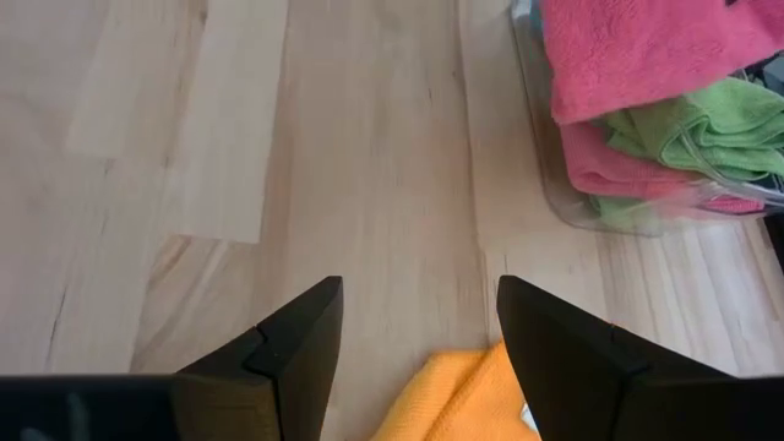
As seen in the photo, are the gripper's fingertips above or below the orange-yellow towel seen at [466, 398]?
above

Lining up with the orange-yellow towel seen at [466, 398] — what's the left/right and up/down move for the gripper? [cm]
right by 3.2 centimeters; down by 11.5 centimeters

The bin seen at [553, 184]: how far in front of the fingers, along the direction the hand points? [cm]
21.3 centimeters

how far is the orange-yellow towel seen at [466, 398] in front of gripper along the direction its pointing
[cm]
7.7 centimeters

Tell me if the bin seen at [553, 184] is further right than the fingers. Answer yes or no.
yes

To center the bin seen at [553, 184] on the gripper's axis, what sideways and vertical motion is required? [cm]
right by 12.1 centimeters; down by 2.7 centimeters

